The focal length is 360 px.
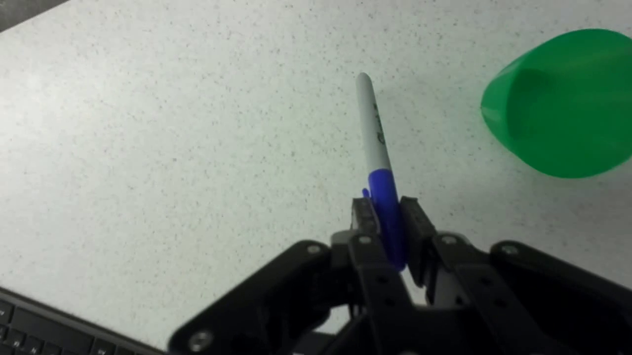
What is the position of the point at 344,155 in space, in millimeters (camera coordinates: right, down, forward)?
(22, -20, 296)

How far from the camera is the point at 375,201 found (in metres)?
0.17

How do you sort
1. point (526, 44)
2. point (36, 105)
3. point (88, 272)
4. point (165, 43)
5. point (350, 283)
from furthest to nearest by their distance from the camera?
point (88, 272)
point (36, 105)
point (165, 43)
point (526, 44)
point (350, 283)

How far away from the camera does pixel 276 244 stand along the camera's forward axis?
0.32 meters

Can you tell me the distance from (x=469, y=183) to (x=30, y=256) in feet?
1.33

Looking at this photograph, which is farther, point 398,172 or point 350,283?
point 398,172

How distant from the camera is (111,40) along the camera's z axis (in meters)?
0.29

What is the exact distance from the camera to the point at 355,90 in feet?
0.93

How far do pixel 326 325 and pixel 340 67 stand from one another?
8.90 inches

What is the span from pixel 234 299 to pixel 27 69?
33.0cm

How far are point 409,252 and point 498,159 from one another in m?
0.18

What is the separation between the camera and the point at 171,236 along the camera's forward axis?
12.93 inches

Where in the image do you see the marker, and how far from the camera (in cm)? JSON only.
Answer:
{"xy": [374, 128], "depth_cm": 19.5}

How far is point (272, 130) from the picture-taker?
297mm

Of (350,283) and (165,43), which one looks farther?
(165,43)

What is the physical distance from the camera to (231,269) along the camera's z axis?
12.98 inches

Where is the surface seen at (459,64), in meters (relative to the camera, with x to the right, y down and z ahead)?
(0.106, -0.086, 0.272)

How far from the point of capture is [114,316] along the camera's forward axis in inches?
13.89
